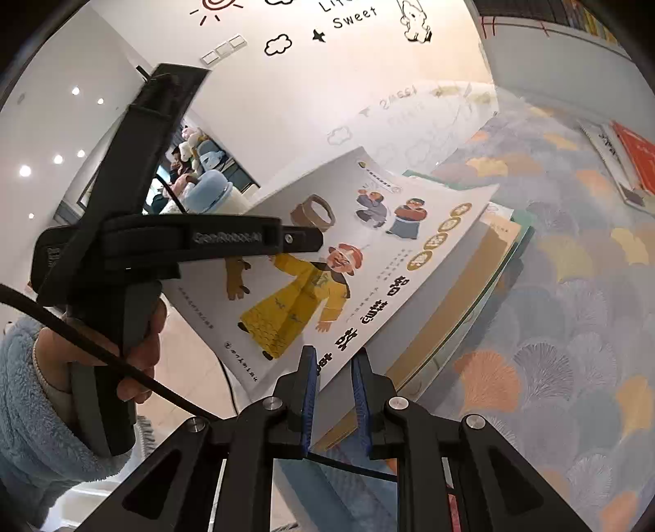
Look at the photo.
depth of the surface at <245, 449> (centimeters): 4.9
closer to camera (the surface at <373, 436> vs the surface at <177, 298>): surface at <373, 436>
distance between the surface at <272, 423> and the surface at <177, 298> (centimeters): 9.7
